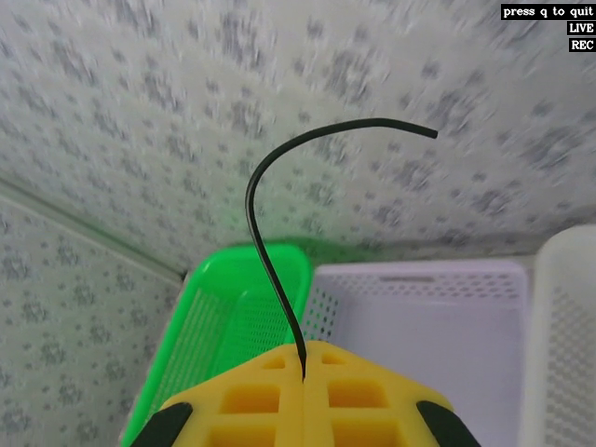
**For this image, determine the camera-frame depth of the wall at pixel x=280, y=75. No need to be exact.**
approximately 296 mm

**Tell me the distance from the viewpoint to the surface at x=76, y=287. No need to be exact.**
approximately 723 mm

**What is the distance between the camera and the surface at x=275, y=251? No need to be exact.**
approximately 541 mm

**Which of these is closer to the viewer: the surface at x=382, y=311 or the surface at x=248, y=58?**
the surface at x=248, y=58

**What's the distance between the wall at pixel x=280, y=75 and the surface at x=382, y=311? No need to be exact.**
approximately 329 mm

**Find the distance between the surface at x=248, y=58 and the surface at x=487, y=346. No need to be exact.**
approximately 373 mm

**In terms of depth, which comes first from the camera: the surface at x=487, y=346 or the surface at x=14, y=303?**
the surface at x=487, y=346

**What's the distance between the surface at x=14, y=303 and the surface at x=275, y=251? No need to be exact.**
approximately 496 mm

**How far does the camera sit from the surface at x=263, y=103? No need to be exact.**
approximately 329 mm

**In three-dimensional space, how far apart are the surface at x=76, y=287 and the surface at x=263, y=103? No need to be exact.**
approximately 617 mm

